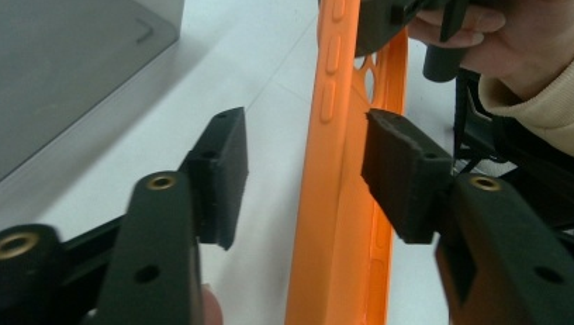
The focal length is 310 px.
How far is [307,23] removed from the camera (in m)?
0.339

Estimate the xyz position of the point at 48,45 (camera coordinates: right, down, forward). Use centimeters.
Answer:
(-16.3, -8.0, 20.5)

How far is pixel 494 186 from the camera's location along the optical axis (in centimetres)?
7.5

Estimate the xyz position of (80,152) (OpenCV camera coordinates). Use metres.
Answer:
(-0.122, -0.006, 0.179)

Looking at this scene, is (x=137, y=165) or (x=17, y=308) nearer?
(x=17, y=308)

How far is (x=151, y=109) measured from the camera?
21.2cm

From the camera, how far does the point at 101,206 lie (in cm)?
17.0

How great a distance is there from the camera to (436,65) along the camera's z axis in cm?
21.5

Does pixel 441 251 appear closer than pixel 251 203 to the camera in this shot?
Yes

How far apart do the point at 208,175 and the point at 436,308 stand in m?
0.214

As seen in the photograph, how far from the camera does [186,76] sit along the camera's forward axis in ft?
0.780

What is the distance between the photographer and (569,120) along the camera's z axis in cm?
22.6

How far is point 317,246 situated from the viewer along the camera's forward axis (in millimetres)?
82

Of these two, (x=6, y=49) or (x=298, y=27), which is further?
(x=298, y=27)

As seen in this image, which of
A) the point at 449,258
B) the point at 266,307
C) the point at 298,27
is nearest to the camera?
the point at 449,258

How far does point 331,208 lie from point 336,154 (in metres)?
0.016

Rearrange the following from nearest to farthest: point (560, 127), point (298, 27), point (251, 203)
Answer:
point (251, 203)
point (560, 127)
point (298, 27)

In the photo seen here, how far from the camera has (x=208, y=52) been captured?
0.853ft

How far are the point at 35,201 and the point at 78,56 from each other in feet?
0.354

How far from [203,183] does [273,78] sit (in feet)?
0.680

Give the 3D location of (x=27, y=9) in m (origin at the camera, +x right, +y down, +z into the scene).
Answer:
(-0.184, -0.109, 0.213)

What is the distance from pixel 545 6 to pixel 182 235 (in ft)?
0.715

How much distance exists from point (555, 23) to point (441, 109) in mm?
189
